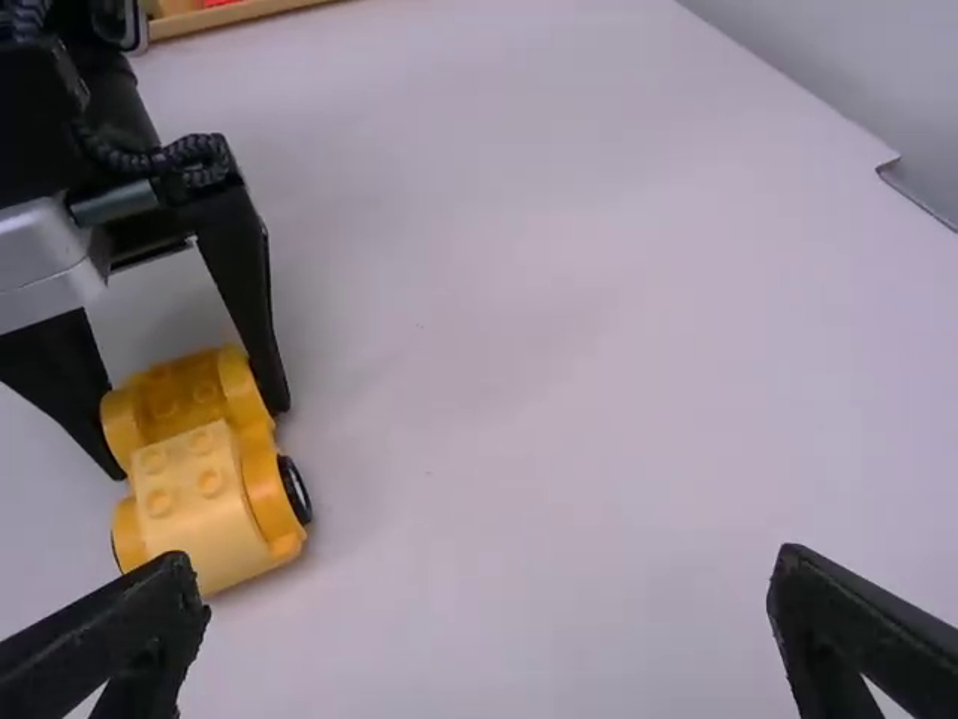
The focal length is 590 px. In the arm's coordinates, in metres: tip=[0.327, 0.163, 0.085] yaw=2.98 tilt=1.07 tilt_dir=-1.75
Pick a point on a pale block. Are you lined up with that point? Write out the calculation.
Pale block: at (201, 496)
Going straight down, the gripper lands at: (473, 684)
Offset right in the image ≈ -0.089 m
Offset up in the image ≈ 0.047 m
Image right, in the arm's axes = (cos(yaw), sin(yaw)) = (cos(2.98), sin(2.98)) = (-0.987, 0.161)
Image up, in the arm's axes = (-sin(yaw), cos(yaw)) = (-0.161, -0.987)
Move = offset right × image right + offset up × image up = -0.089 × (-0.987, 0.161) + 0.047 × (-0.161, -0.987) = (0.080, -0.061) m
New position = tip + move = (0.327, 0.163) + (0.080, -0.061) = (0.407, 0.102) m
Distance to move = √(0.080² + (-0.061)²) = 0.101 m
Lined up (within 0.02 m)? 0.101 ≥ 0.02, so no
